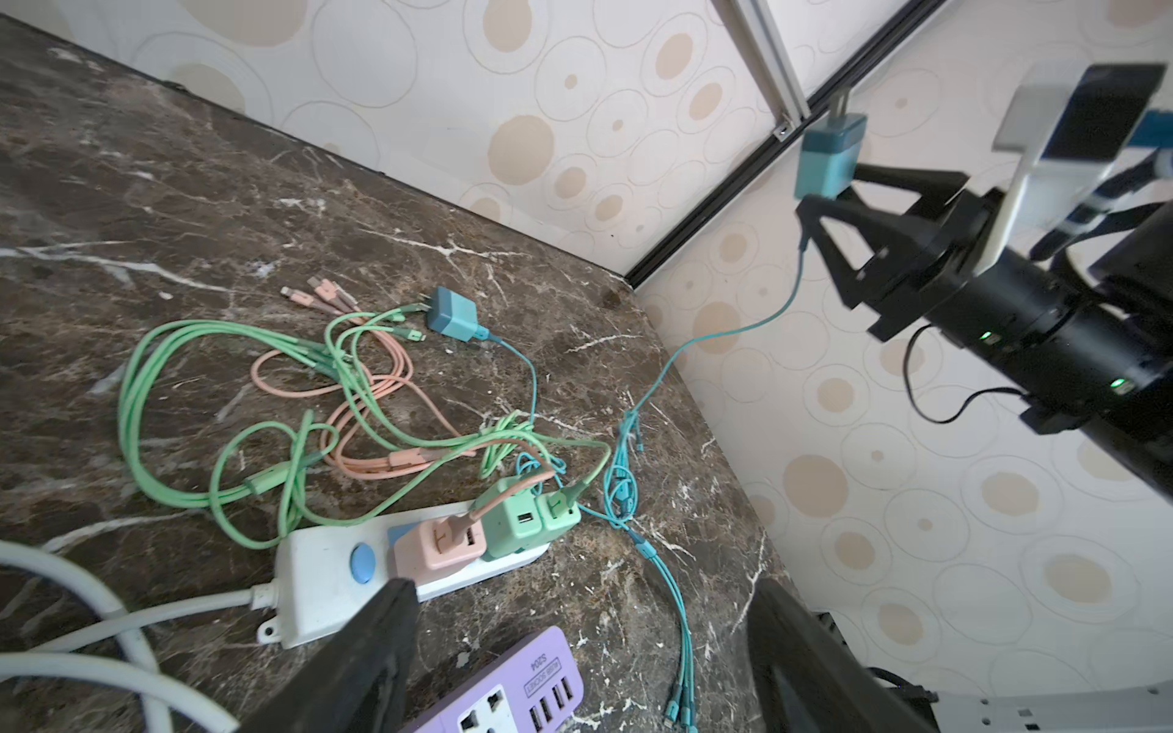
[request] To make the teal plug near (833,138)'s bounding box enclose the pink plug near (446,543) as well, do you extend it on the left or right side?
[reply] Left
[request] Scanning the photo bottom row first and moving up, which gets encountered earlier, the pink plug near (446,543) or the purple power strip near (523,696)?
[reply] The purple power strip
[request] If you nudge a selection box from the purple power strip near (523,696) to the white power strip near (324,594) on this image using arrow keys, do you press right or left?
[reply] Left
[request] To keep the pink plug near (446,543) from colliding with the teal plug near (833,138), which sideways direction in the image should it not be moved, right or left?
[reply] Right
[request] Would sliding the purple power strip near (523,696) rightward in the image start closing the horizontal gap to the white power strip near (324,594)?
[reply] No
